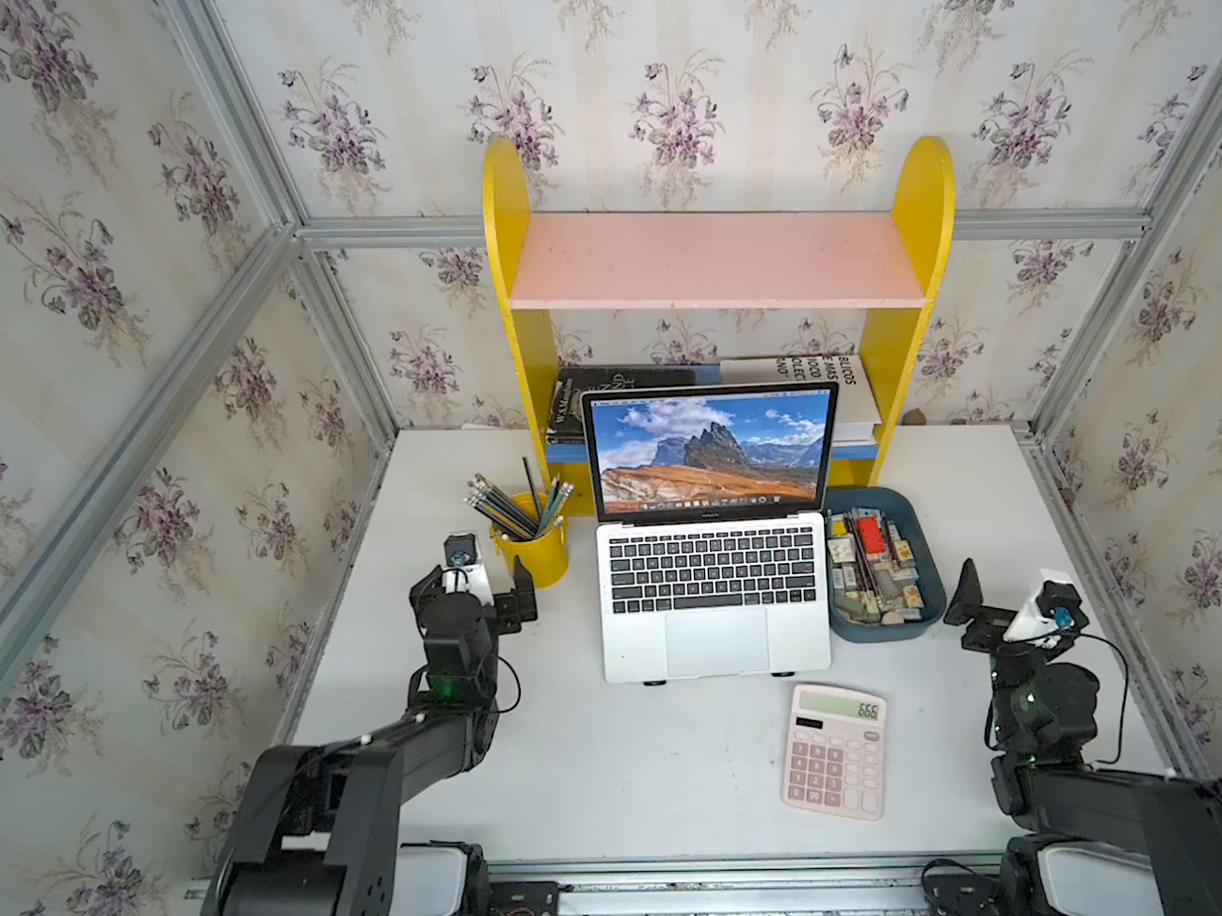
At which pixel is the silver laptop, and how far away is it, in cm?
(714, 502), 90.4 cm
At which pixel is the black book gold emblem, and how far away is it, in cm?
(572, 379), 106.8 cm
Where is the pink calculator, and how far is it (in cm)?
(840, 725), 86.6 cm
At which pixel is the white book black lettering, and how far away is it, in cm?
(857, 419), 99.5 cm
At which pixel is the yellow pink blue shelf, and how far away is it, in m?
(550, 258), 0.856 m
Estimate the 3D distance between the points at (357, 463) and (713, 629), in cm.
68.4
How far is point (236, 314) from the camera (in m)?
0.810
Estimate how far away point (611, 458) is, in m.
0.840
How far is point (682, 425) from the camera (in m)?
0.816
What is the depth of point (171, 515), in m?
0.762
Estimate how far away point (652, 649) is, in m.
0.915
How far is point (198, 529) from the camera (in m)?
0.802
